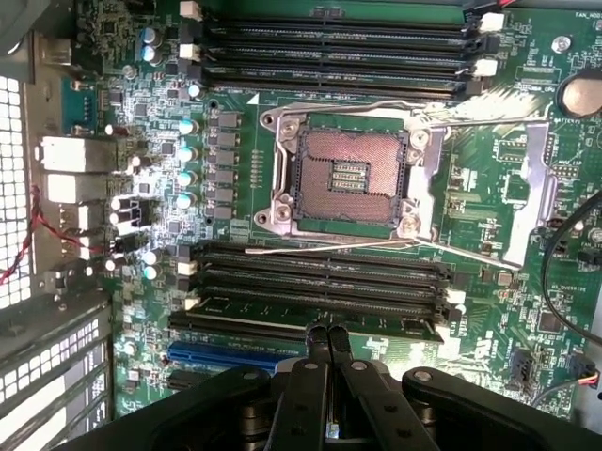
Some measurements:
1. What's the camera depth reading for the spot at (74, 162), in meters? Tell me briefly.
0.191 meters or so.
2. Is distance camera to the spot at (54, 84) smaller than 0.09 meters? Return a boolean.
False
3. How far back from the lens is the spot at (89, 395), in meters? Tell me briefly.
Around 0.225 meters.
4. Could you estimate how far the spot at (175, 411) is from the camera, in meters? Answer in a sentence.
It's 0.081 meters away.
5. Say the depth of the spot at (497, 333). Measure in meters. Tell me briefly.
Close to 0.210 meters.
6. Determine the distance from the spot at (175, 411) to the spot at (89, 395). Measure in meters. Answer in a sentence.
The distance is about 0.186 meters.
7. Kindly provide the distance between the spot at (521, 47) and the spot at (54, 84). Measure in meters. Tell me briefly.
About 0.244 meters.
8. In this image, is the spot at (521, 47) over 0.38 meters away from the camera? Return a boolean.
False
